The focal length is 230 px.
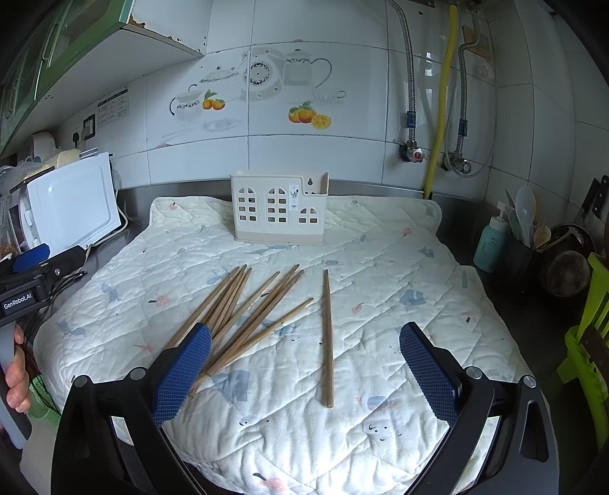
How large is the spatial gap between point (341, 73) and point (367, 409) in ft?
2.025

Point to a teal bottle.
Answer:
(491, 243)

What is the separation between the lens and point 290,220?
46.1 cm

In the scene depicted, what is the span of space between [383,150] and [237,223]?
0.381 metres

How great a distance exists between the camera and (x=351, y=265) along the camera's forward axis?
41.5 centimetres

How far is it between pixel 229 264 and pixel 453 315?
1.266 feet

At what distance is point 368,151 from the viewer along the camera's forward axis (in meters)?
0.503

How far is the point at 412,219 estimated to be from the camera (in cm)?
53.8

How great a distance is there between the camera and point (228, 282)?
0.361 meters

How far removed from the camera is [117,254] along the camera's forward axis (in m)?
0.436

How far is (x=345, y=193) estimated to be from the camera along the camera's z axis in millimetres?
539

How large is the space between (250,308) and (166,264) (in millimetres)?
220

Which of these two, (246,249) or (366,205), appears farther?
(366,205)

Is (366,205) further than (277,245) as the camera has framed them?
Yes

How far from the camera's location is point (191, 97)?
1.483ft

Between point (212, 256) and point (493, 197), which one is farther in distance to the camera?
point (493, 197)

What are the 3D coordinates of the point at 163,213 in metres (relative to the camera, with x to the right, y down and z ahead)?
(-0.401, -0.130, 0.574)

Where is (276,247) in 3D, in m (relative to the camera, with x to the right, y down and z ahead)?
(-0.054, -0.023, 0.469)

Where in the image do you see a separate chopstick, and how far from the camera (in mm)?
[327, 338], 267 mm
